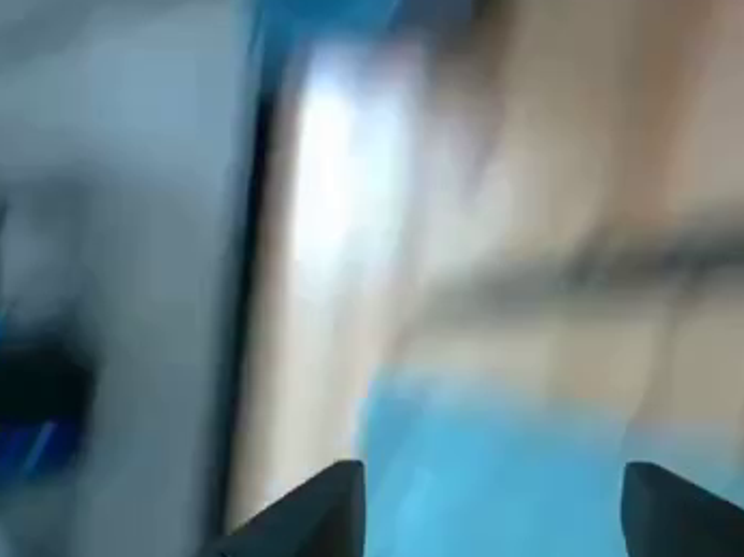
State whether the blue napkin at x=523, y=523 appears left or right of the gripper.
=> right
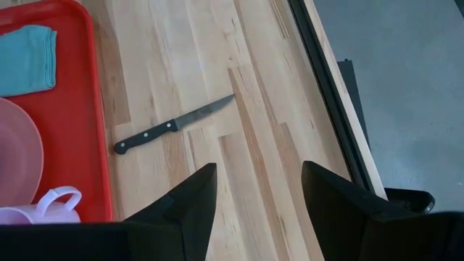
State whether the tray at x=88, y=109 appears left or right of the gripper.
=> left
